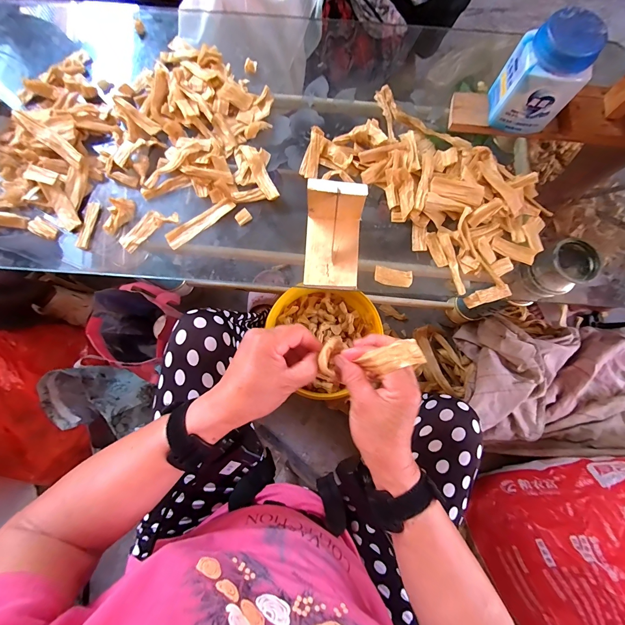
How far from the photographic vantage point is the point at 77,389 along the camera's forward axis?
0.65 metres

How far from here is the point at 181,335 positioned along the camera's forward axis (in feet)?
1.34

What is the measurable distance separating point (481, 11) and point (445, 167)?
1168 millimetres

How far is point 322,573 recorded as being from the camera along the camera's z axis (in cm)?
28.6

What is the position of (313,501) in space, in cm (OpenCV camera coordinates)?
(0.1, 25.8, 40.9)

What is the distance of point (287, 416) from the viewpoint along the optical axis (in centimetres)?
83.8

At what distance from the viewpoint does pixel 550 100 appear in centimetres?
41.2

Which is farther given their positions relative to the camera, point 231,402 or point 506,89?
point 506,89

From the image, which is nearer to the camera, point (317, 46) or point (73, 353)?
point (317, 46)

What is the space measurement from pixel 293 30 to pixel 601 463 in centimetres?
112.2

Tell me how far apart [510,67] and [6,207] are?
29.86 inches

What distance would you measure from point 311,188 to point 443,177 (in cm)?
21.8

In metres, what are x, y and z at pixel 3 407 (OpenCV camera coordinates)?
(-0.695, 0.213, 0.674)

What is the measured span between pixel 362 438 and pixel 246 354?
13.2cm

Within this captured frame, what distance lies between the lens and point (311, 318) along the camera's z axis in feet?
2.30

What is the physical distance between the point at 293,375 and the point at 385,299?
1.860ft

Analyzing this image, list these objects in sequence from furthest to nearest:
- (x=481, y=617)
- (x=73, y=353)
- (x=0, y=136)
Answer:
(x=73, y=353) → (x=0, y=136) → (x=481, y=617)

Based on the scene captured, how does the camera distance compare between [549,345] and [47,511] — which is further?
[549,345]

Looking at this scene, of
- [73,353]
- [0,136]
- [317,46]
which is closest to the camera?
[0,136]

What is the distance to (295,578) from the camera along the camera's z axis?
0.866 feet

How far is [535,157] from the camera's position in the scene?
3.120 ft

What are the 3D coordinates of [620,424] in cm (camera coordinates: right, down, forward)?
(76.1, 27.6, 74.1)

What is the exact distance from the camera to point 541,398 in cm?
69.2
